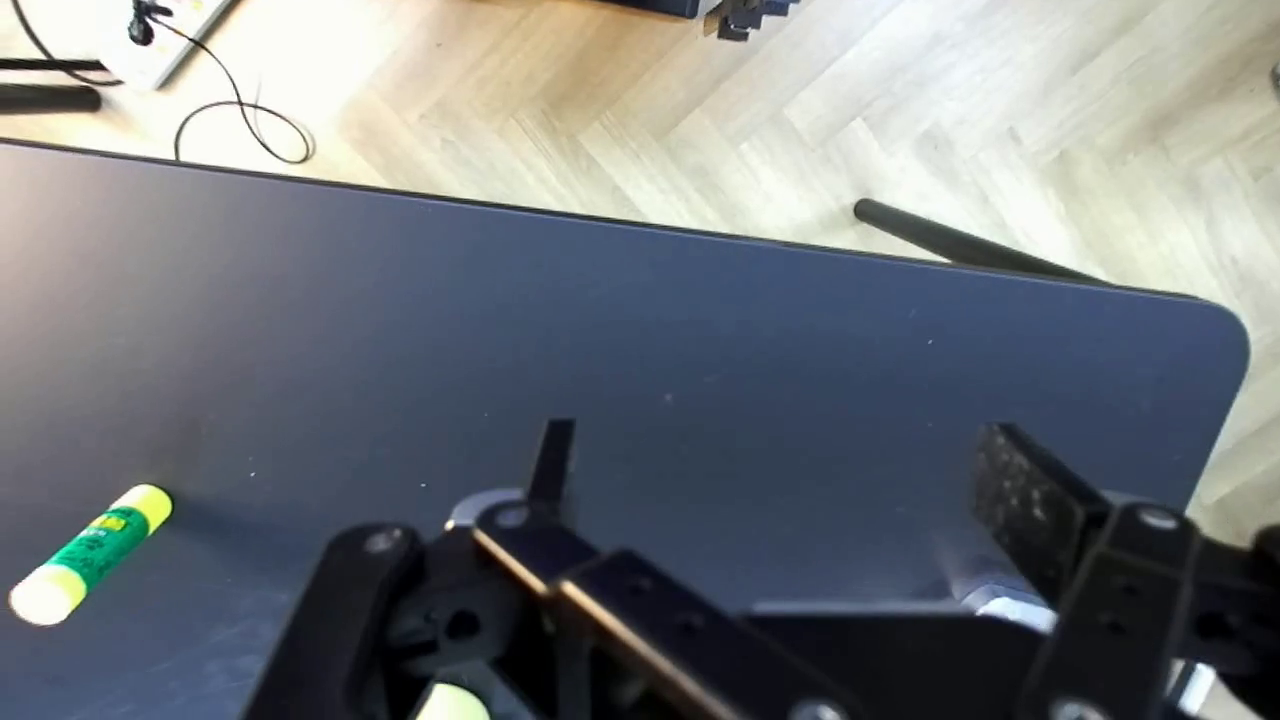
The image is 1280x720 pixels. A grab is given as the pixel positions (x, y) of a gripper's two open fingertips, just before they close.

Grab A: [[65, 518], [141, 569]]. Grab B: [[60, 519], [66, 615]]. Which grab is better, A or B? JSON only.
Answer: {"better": "B", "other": "slips"}

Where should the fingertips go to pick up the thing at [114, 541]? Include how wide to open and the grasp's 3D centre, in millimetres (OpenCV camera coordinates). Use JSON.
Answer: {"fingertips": [[38, 544], [111, 596]], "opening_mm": 52, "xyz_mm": [-352, 128, 455]}

